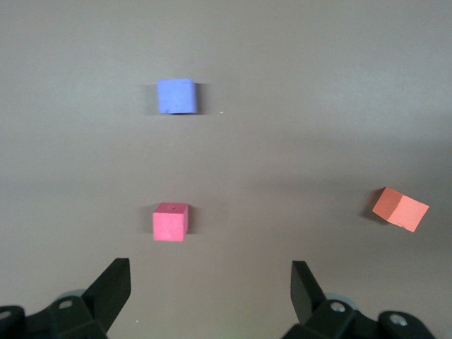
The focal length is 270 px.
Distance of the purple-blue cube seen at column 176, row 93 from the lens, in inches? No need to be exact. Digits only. 19
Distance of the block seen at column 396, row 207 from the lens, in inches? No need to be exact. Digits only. 21
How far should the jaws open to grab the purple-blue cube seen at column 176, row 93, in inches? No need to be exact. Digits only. 3
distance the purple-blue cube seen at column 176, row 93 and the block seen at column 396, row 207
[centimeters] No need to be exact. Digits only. 47
